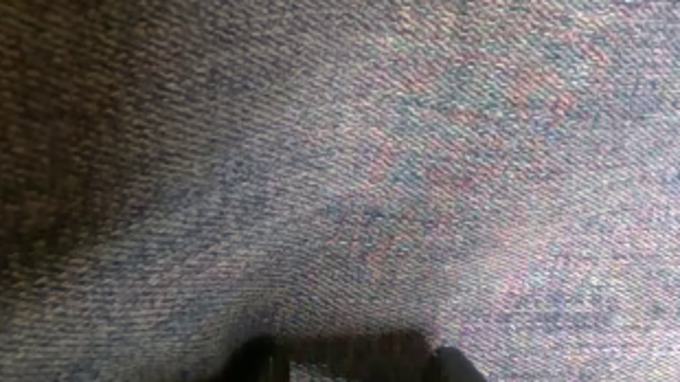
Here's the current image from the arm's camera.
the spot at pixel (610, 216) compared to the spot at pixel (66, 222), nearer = the spot at pixel (66, 222)
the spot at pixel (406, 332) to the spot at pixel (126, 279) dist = 3.7 cm
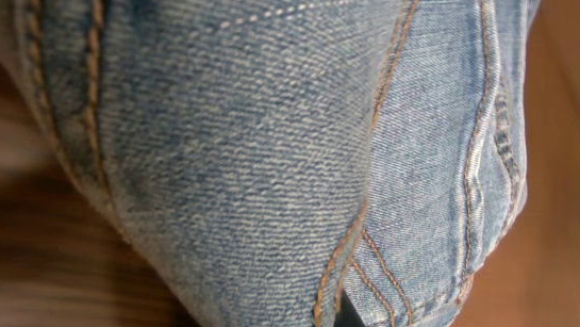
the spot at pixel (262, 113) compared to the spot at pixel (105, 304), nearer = the spot at pixel (262, 113)
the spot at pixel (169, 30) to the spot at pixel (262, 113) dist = 2.4 cm
